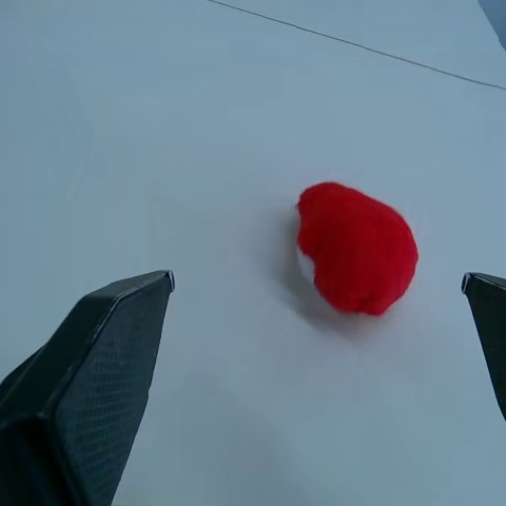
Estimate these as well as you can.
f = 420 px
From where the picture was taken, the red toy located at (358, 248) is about 17.0 cm away.
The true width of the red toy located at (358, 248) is 5.1 cm.
